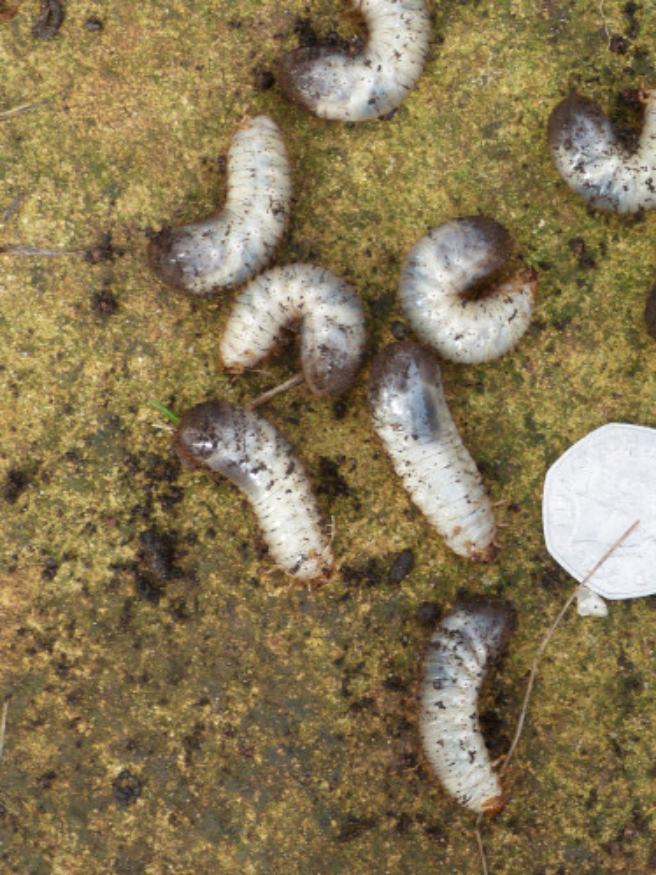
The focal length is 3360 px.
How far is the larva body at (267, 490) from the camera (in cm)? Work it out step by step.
Edges: (187, 411), (330, 571)
True size ≈ 3.3 cm
Size in pixels = √((330 − 187)² + (571 − 411)²) = 215 px
Depth = focal length × true size ÷ size in pixels = 3360 × 3.3 ÷ 215 = 51.6 cm
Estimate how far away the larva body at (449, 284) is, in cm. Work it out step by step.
Edges: (466, 216), (466, 363)
True size ≈ 2.3 cm
Size in pixels = 363 − 216 = 147 px
Depth = focal length × true size ÷ size in pixels = 3360 × 2.3 ÷ 147 = 52.6 cm
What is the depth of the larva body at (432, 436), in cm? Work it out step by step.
Edges: (390, 343), (474, 559)
True size ≈ 3.5 cm
Size in pixels = √((474 − 390)² + (559 − 343)²) = 232 px
Depth = focal length × true size ÷ size in pixels = 3360 × 3.5 ÷ 232 = 50.7 cm
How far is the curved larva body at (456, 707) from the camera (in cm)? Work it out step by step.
Edges: (479, 601), (467, 809)
True size ≈ 3.1 cm
Size in pixels = √((479 − 467)² + (809 − 601)²) = 208 px
Depth = focal length × true size ÷ size in pixels = 3360 × 3.1 ÷ 208 = 50.1 cm
